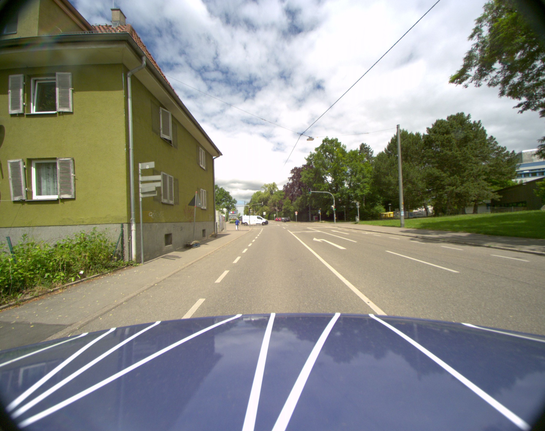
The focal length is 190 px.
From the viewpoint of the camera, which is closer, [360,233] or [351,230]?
[360,233]

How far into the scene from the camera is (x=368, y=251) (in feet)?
28.1

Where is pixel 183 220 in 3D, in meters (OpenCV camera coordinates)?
(-4.68, 0.12, 9.94)

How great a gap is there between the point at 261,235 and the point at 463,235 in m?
14.3

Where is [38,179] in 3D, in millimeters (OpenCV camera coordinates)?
(-7777, -1246, 6332)

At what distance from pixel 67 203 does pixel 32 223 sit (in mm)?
1289

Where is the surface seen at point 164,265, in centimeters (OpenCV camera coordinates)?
(-401, 174, 702)

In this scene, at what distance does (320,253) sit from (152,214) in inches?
281

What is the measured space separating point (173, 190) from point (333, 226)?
2307 cm

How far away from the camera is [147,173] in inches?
282

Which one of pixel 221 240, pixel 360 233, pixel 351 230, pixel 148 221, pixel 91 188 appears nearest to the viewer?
pixel 91 188

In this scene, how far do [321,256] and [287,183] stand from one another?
65120 mm

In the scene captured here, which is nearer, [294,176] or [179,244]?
[179,244]

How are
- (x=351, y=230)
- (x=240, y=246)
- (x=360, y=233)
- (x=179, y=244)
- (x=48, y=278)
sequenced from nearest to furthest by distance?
(x=48, y=278) < (x=179, y=244) < (x=240, y=246) < (x=360, y=233) < (x=351, y=230)

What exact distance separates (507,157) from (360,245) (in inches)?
1747

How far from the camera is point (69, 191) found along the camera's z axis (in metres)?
6.00

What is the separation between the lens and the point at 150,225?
24.0ft

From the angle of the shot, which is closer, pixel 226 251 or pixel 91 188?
pixel 91 188

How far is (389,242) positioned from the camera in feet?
36.7

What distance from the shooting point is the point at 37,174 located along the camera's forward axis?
6.32 meters

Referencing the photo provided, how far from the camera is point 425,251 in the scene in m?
8.39

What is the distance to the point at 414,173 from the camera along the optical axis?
29874mm

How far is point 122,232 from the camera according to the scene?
603 centimetres
